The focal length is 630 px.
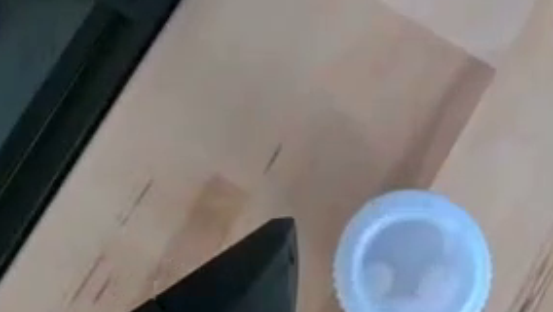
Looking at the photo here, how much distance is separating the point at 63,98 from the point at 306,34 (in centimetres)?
7.5

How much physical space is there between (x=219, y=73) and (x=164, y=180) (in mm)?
35

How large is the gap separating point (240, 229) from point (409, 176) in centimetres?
5.1

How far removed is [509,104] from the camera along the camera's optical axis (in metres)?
0.18

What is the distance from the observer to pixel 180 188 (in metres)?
0.19

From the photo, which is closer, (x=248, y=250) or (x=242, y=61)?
(x=248, y=250)

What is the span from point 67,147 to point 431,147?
0.11 meters

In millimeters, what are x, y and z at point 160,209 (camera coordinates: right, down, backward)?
(-32, 15, -192)

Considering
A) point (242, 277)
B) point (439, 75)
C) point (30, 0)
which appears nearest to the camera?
point (242, 277)

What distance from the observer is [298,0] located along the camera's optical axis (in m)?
0.19

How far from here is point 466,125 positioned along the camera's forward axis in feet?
0.58

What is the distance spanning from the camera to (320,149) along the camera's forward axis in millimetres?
185

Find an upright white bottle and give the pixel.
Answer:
[413,268]

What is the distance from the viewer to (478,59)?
18.0 cm

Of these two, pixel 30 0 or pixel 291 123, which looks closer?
pixel 291 123

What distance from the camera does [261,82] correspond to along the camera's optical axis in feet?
0.62

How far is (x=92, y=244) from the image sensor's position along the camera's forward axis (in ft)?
0.64

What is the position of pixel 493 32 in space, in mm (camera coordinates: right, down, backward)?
(65, -37, -179)
